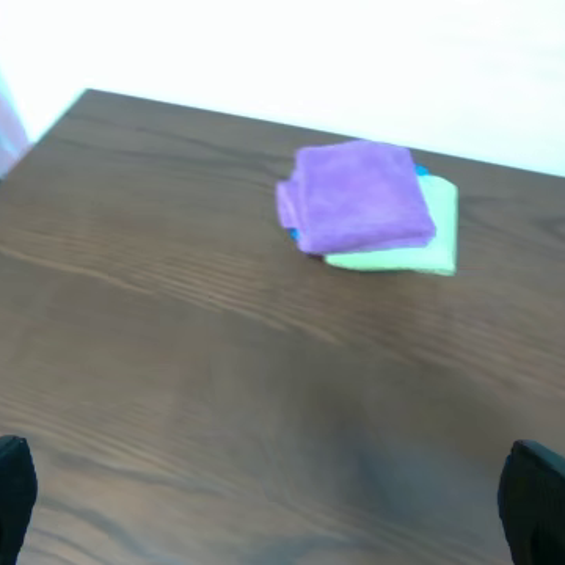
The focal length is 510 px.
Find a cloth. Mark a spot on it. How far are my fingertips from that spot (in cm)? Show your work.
Where the fingertips would meet: pixel (257, 463), depth ≈ 9.5 cm
Cloth: pixel (350, 204), depth ≈ 56.4 cm
Forward = object depth - fingertip depth = 56.4 - 9.5 = 46.9 cm
Right of the fingertips ≈ 9.8 cm
Down from the fingertips ≈ -12.0 cm
Straight-line distance = sqrt(forward^2 + right^2 + down^2) = sqrt(46.9^2 + 9.8^2 + (-12.0)^2) = 49.4 cm
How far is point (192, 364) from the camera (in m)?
0.530
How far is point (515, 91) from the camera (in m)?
0.658
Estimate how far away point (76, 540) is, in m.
0.430
